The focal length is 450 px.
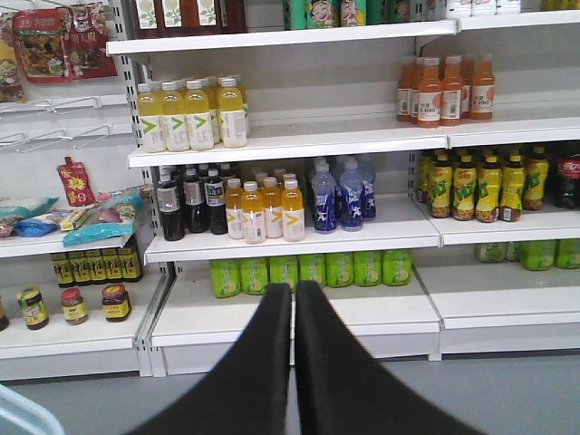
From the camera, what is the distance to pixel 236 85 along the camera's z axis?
1224 millimetres

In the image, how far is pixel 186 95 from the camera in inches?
47.33

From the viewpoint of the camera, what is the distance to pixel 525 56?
57.63 inches

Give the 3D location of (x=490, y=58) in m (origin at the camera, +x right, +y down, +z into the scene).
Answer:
(0.611, -0.437, 1.364)

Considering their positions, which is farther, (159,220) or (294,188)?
(159,220)

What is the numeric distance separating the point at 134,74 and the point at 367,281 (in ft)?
3.42

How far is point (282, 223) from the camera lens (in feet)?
4.44

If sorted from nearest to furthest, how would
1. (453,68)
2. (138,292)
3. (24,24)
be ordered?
1. (453,68)
2. (24,24)
3. (138,292)

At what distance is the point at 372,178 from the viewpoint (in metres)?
1.43

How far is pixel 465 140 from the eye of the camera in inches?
48.90

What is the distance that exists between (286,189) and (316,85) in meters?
0.41

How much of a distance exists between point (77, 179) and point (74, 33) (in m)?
0.49

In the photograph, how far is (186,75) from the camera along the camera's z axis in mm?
1475

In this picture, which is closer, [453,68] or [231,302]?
[453,68]

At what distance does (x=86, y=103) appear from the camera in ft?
4.95

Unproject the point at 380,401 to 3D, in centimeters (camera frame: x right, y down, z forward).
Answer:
(1.4, 2.9, 6.7)

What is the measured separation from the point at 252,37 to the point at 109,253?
94.8 centimetres

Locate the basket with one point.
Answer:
(14, 412)
